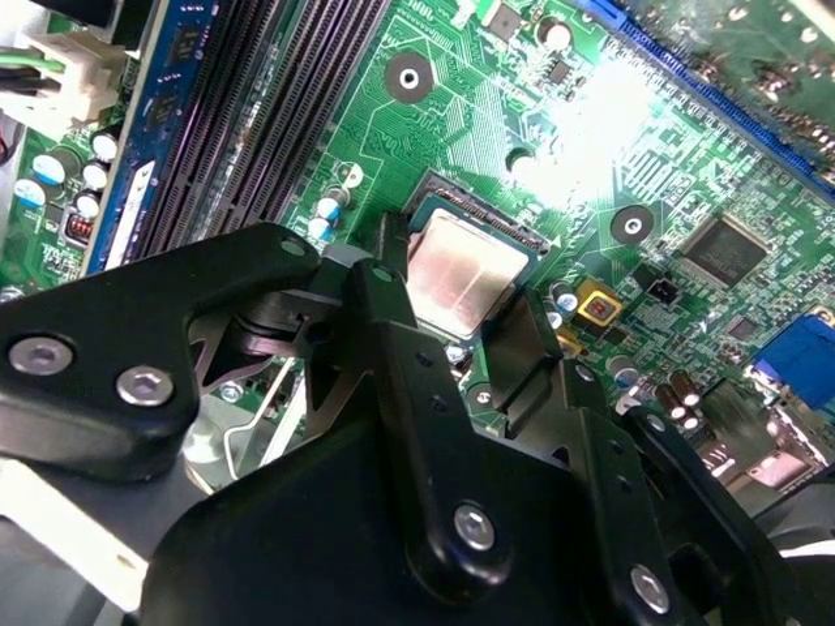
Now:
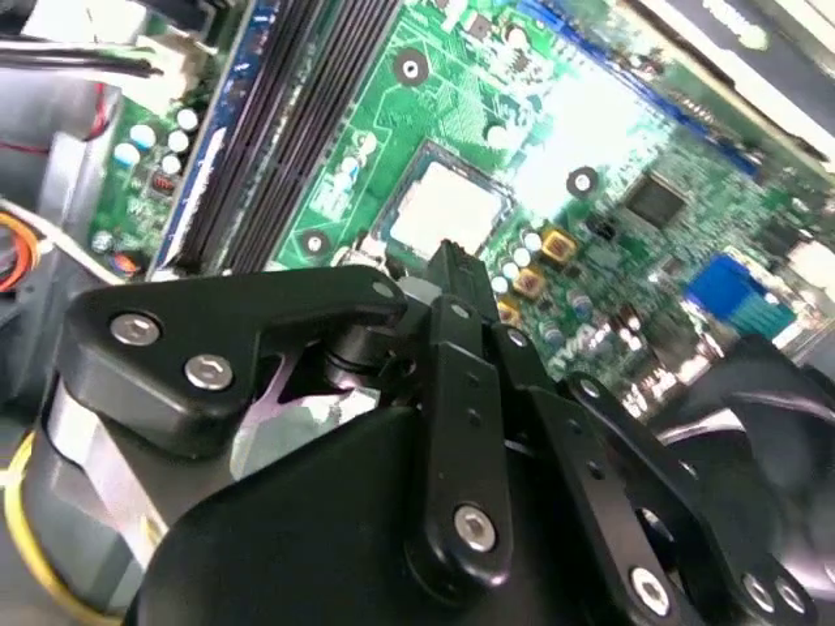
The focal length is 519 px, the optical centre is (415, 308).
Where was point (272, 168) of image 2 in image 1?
[225, 210]
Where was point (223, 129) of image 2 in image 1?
[151, 162]
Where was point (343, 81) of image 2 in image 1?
[318, 95]
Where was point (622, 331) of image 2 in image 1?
[674, 405]
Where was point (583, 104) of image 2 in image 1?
[641, 127]
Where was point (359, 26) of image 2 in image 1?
[337, 20]
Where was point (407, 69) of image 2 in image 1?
[404, 79]
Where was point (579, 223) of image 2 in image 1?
[626, 277]
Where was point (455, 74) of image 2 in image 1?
[470, 87]
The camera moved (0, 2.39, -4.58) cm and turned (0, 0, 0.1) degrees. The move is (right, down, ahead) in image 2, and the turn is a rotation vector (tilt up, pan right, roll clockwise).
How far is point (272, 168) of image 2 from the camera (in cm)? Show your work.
In image 1: (225, 210)
Lens distortion: small
Corrected for the turn = (225, 210) rotated by (0, 0, -0.1) degrees = (225, 210)
Disparity in x = 225 - 272 = -47 px
Pixels from centre = 225 - 415 = -190 px
Depth = (focal length · move right - pixels from centre · move ahead) / disparity = (519 · 0 - (-190) · (-4.58)) / (-47) = (0 - 870.2) / (-47) = -870.2 / (-47) = 18.5 cm
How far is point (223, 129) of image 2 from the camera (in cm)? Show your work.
In image 1: (151, 162)
Lens distortion: small
Corrected for the turn = (151, 162) rotated by (0, 0, -0.1) degrees = (151, 162)
Disparity in x = 151 - 223 = -72 px
Pixels from centre = 151 - 415 = -264 px
Depth = (focal length · move right - pixels from centre · move ahead) / disparity = (519 · 0 - (-264) · (-4.58)) / (-72) = (0 - 1209.12) / (-72) = -1209.12 / (-72) = 16.8 cm
